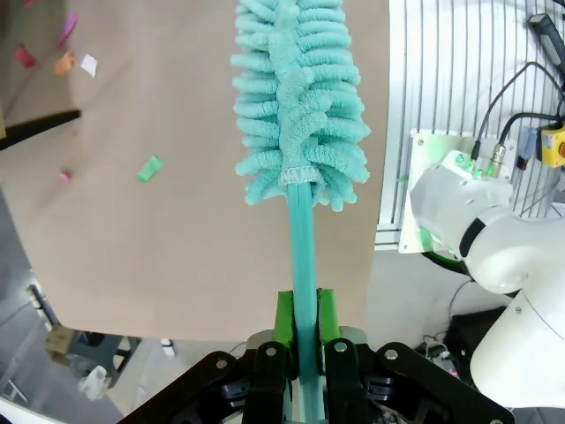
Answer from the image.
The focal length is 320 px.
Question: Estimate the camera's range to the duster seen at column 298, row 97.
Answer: Roughly 12.1 cm.

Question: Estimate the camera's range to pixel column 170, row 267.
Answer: Roughly 46.0 cm.

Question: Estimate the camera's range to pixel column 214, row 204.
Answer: Roughly 41.6 cm.

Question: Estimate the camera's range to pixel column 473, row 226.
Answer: Roughly 38.6 cm.

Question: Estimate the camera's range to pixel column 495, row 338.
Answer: Roughly 29.6 cm.

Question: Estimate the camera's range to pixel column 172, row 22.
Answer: Roughly 31.1 cm.

